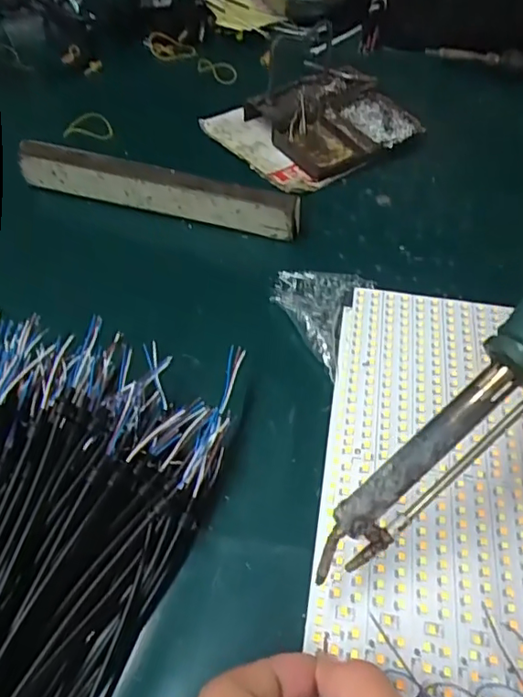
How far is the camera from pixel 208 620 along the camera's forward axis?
234mm

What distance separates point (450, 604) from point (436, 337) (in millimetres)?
147

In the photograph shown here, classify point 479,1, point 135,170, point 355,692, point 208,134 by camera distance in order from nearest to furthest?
point 355,692 → point 135,170 → point 208,134 → point 479,1

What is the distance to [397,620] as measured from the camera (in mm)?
229

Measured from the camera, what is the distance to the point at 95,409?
0.868ft

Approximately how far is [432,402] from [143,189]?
23.5cm

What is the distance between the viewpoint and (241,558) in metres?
0.251

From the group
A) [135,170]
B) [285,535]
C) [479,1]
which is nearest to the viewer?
[285,535]

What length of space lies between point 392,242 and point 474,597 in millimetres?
233

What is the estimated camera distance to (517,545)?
249 mm

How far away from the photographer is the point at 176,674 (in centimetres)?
22.2

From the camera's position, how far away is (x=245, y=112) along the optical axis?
0.463m

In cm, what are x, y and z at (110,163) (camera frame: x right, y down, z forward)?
(-10.4, -12.7, 38.0)

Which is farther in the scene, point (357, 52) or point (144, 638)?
point (357, 52)

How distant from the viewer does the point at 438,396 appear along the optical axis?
0.298 metres

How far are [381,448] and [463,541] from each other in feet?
0.183

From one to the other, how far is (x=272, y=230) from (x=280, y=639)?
0.250m

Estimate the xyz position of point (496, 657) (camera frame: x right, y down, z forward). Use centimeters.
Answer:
(9.3, 12.3, 22.0)

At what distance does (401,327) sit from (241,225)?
13.2 centimetres

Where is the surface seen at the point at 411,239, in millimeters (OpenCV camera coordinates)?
(106, -77, 390)

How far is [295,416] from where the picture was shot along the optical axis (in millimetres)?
295

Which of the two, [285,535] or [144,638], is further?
[285,535]
